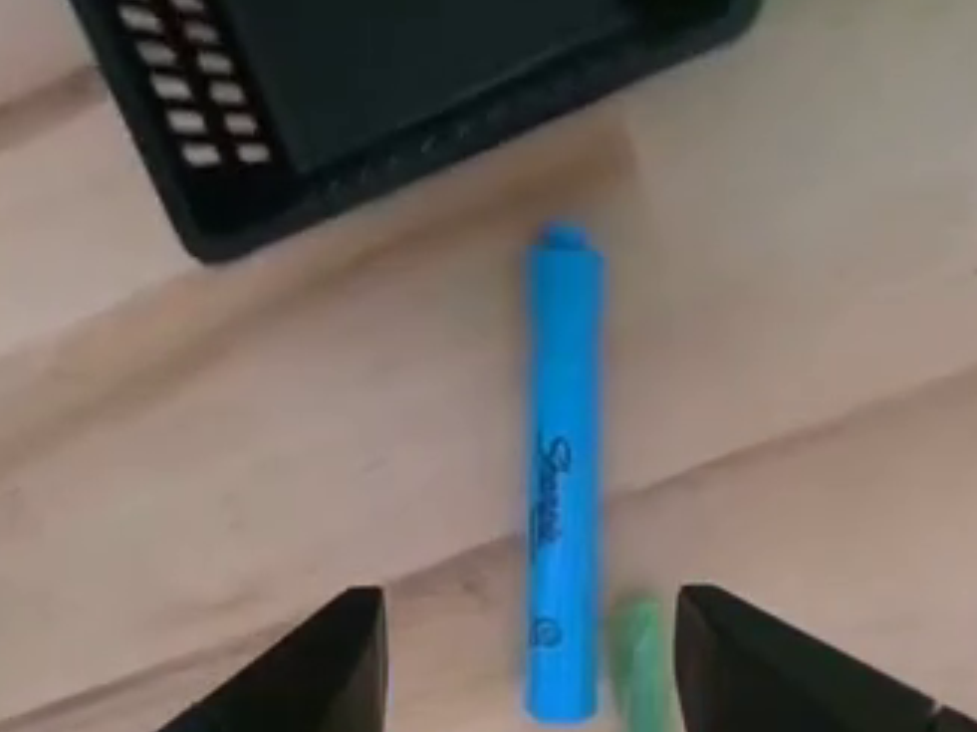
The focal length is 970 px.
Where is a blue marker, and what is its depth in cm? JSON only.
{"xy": [566, 264], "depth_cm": 21.8}
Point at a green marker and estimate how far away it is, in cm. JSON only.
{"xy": [637, 652], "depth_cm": 25.5}
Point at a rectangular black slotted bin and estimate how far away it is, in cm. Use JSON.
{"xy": [333, 55], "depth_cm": 22.1}
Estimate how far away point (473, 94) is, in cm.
22.1
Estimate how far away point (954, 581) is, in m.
0.244
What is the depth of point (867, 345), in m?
0.231
